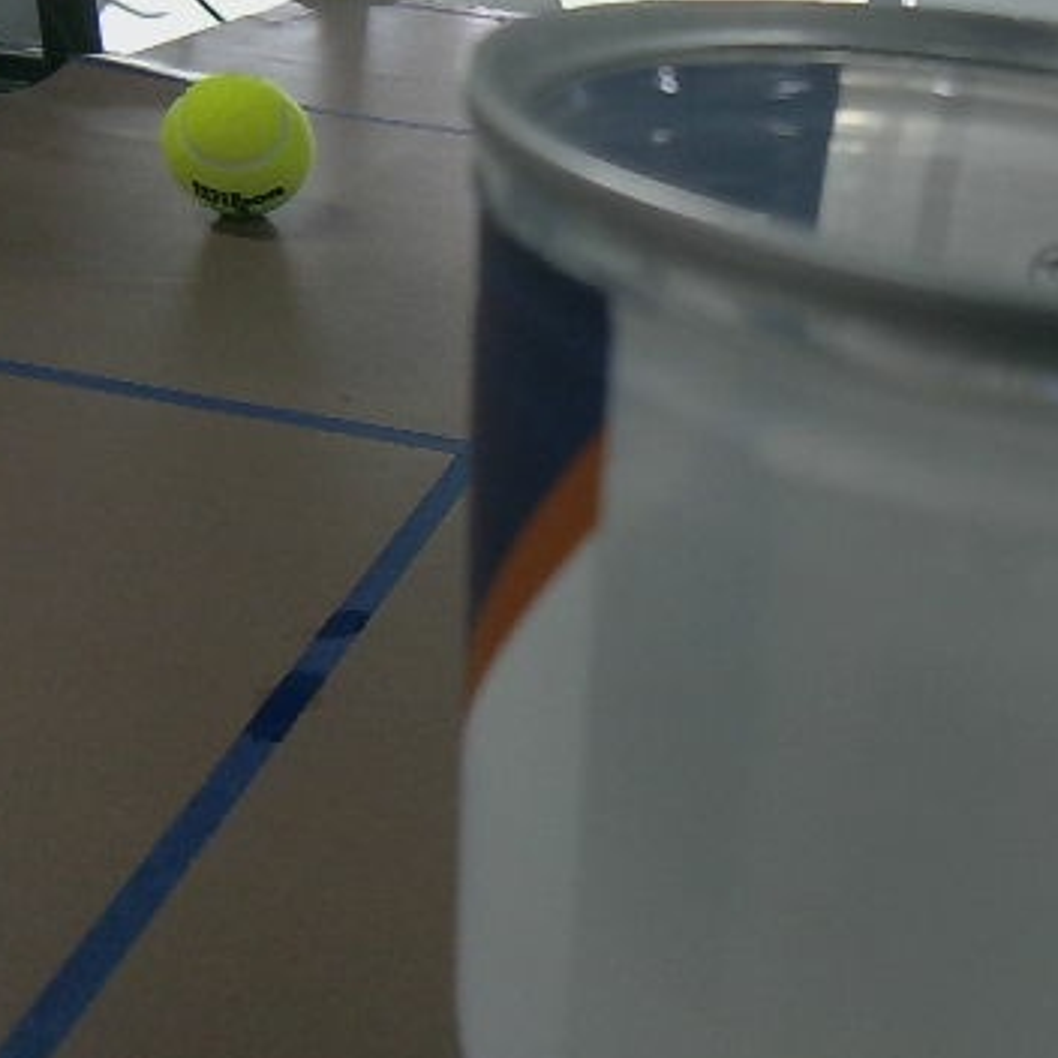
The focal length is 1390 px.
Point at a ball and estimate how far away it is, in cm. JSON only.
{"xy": [238, 145], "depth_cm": 64.8}
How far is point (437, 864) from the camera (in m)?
0.32
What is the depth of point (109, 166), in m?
0.72
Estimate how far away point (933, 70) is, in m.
0.19
